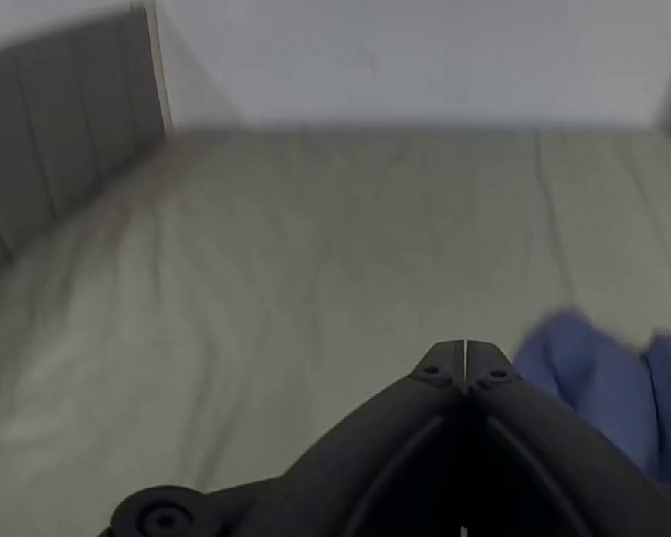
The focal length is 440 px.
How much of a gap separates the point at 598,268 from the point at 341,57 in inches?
31.64

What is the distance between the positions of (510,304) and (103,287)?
1.850 ft

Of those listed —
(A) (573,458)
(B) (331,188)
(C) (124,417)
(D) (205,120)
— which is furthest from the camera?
(D) (205,120)

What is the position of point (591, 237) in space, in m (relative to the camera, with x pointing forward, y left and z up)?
(0.583, -0.382, 0.034)

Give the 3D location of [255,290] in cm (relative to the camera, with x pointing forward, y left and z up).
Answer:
(58.7, 10.6, -3.2)

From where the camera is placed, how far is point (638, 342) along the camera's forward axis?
16.25 inches

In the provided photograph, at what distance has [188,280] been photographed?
0.618m

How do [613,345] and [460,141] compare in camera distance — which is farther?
[460,141]

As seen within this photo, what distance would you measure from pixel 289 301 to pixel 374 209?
250 millimetres

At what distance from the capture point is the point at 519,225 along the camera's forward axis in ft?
2.084

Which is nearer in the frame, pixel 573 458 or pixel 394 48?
pixel 573 458

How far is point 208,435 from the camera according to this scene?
418 mm

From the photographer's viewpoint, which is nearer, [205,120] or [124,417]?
[124,417]

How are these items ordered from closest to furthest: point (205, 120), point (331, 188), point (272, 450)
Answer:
point (272, 450)
point (331, 188)
point (205, 120)

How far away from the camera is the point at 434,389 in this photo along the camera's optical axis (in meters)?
0.093

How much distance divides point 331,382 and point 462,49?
33.87 inches

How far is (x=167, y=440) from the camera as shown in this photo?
414mm

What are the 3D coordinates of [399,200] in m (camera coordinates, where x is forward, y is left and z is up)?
(0.744, -0.109, 0.116)

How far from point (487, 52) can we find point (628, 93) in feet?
1.354

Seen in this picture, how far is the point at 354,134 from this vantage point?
1.034 meters

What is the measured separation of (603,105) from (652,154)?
0.756ft

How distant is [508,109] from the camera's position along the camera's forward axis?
1.004 m

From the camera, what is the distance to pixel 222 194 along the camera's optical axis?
827 millimetres
